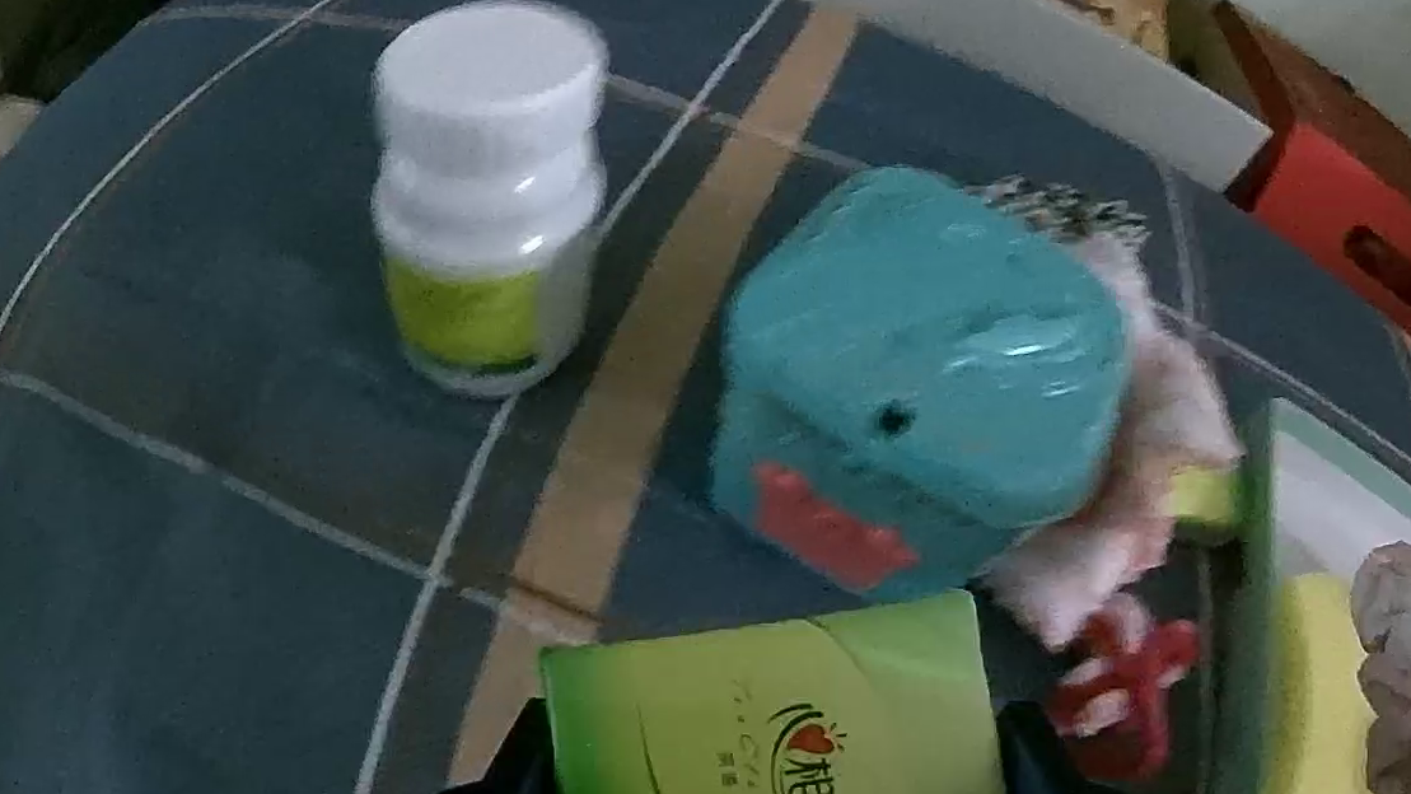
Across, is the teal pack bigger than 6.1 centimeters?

yes

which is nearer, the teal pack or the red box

teal pack

